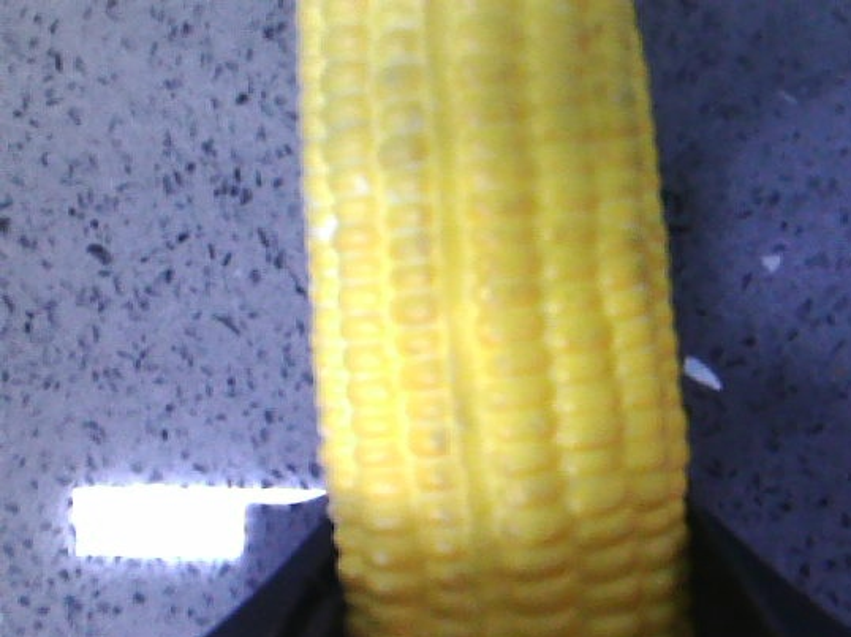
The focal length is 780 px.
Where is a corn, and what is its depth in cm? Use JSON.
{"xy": [503, 454], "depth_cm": 8.2}
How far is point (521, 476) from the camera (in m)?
0.08
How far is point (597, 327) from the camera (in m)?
0.09
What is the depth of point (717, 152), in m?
0.14
